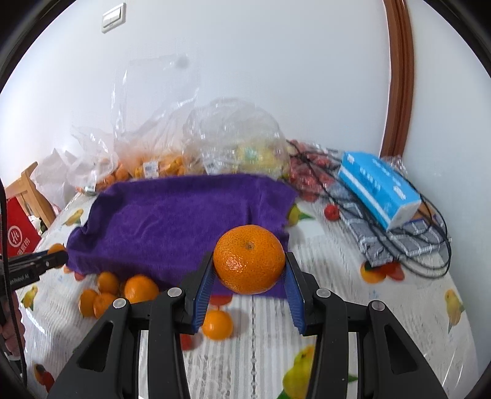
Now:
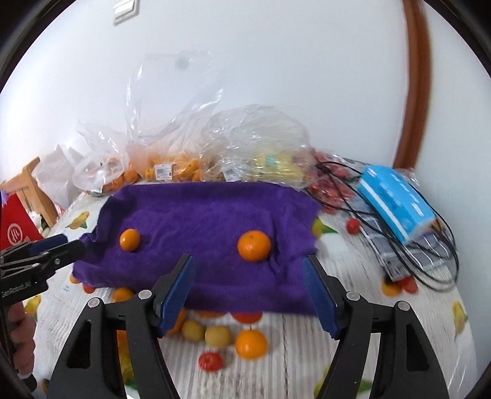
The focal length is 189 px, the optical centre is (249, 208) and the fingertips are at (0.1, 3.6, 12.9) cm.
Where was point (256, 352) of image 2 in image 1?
[220, 332]
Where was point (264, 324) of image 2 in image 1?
[233, 307]
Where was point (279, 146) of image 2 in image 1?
[253, 137]
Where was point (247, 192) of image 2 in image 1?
[225, 183]
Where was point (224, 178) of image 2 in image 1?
[205, 172]
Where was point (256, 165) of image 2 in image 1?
[233, 157]
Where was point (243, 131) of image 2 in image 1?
[219, 125]
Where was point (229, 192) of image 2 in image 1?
[209, 184]
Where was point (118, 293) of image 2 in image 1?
[101, 277]
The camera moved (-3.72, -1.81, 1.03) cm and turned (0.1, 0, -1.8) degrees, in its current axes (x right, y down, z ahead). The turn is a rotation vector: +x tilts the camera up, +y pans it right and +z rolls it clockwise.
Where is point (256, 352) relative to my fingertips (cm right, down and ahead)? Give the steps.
In image 1: (220, 332)
Lens distortion: too large to triangulate
Depth ≈ 13.9 cm
Right of the camera ≈ 0.7 cm
Down from the camera ≈ 13.4 cm
From the fingertips = (right, down, depth) - fingertips = (0.7, 13.4, 13.9) - (0.1, 3.6, 12.9) = (0.6, 9.8, 1.0) cm
Between the fingers? no
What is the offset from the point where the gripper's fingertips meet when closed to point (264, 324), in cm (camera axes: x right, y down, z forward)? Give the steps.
In image 1: (233, 307)
Lens distortion: too large to triangulate
Depth ≈ 18.0 cm
Right of the camera ≈ 1.6 cm
Down from the camera ≈ 12.8 cm
From the fingertips = (right, down, depth) - fingertips = (1.6, 12.8, 18.0) - (0.1, 3.6, 12.9) = (1.5, 9.2, 5.1) cm
Between the fingers? no
